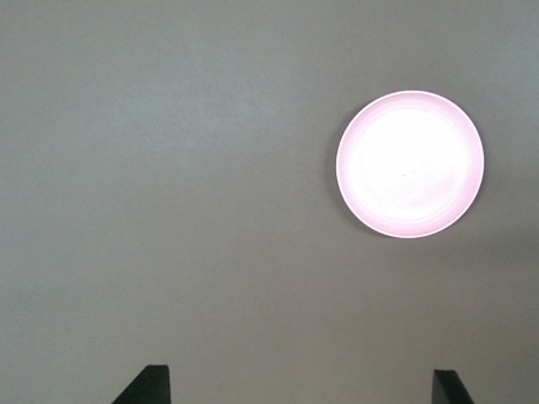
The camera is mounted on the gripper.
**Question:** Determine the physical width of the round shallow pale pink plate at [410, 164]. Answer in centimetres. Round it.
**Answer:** 20 cm

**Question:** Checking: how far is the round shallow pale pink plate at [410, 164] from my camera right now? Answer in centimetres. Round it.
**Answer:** 62 cm

